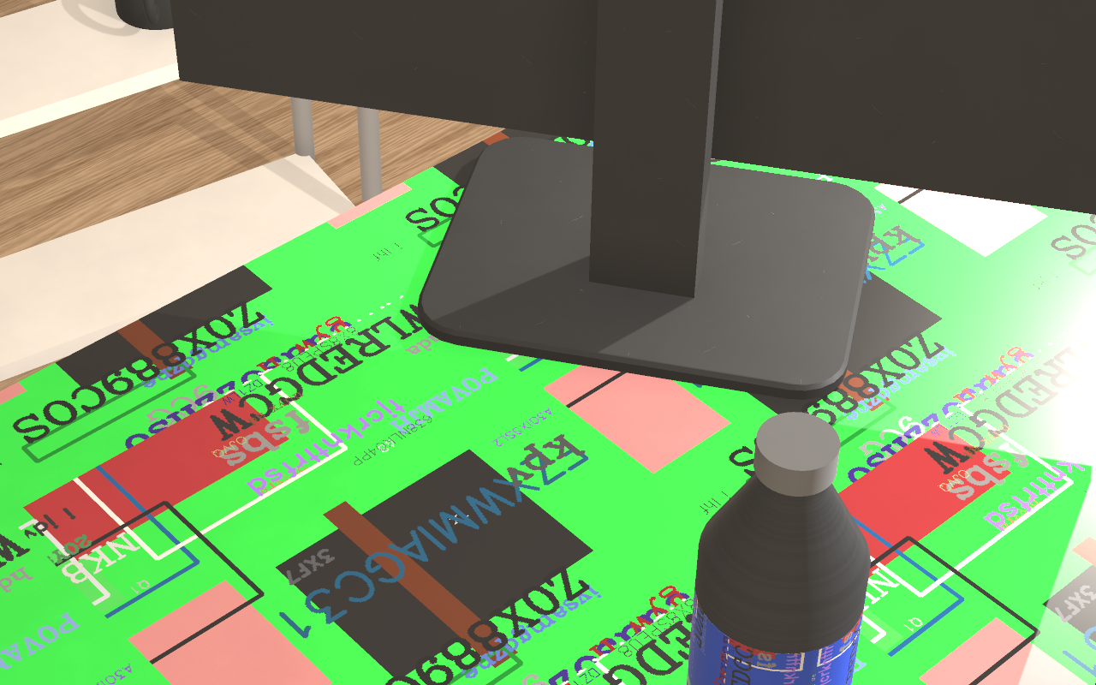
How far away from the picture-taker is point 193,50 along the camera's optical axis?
113.4 centimetres

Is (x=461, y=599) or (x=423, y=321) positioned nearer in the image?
(x=461, y=599)

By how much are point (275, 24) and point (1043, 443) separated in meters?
0.432

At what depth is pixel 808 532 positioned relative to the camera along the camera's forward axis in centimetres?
79.9

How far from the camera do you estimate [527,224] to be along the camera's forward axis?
1.175 m

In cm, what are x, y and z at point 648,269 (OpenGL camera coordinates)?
(5.1, 3.7, -112.7)

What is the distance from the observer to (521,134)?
1.251 meters

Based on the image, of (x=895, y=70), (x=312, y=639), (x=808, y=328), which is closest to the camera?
(x=312, y=639)

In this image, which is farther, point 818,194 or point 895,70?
point 818,194

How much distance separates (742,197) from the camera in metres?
1.195

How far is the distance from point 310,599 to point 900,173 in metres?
0.355

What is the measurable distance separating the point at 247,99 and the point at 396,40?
4.510ft

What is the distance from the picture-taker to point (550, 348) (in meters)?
1.104

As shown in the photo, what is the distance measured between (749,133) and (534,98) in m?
0.109

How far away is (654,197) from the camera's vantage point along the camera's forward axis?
43.13 inches

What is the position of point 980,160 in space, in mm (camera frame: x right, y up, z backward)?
(209, 88, -1070)

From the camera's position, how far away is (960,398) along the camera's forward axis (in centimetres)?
109.4
